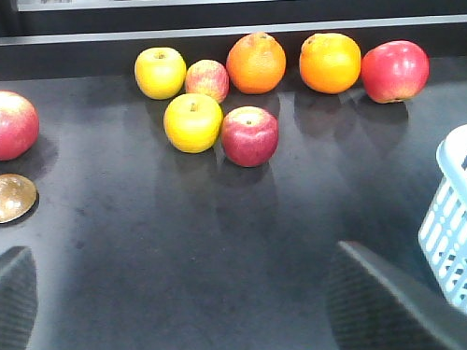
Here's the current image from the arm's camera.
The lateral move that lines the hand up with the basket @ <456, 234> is 25.8 centimetres to the right.
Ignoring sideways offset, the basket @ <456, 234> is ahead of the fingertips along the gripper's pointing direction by 27.5 centimetres.
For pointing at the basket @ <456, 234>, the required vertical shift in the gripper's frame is down.
